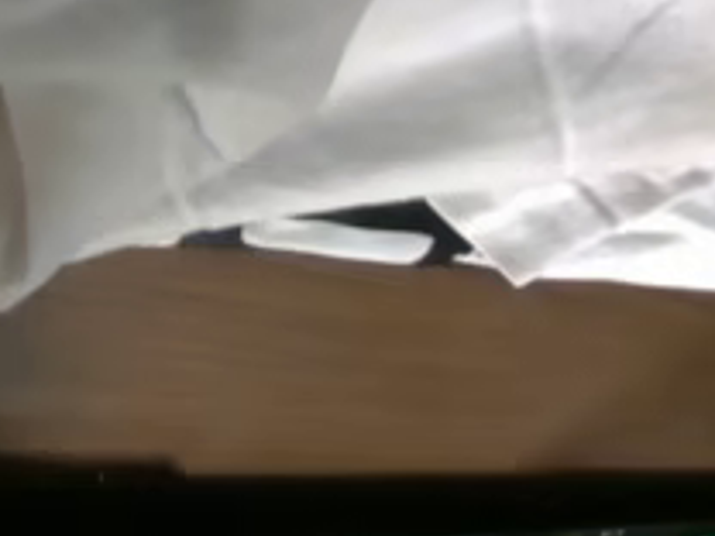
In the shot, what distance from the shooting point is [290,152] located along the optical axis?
0.500ft

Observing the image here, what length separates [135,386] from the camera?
0.861 feet

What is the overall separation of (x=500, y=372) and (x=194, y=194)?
7.46 inches

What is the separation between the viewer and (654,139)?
176 millimetres

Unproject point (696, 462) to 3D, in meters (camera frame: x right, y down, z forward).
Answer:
(0.135, 0.078, 0.458)

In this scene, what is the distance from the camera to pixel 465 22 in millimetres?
147

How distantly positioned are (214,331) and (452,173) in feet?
0.32

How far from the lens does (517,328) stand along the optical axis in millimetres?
296

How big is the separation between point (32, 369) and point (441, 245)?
0.09 meters

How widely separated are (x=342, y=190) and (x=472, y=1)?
34 millimetres

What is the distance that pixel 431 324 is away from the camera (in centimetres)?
27.9

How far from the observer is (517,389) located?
334mm

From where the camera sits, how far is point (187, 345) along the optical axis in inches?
9.89

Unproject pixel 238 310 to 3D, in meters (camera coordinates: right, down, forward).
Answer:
(-0.026, 0.009, 0.246)

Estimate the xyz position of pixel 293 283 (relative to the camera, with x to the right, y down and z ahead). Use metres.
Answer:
(-0.014, 0.003, 0.242)

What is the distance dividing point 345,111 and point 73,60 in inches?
2.40

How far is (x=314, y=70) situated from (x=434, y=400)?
0.706 ft

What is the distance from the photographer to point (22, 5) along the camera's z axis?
0.09 m
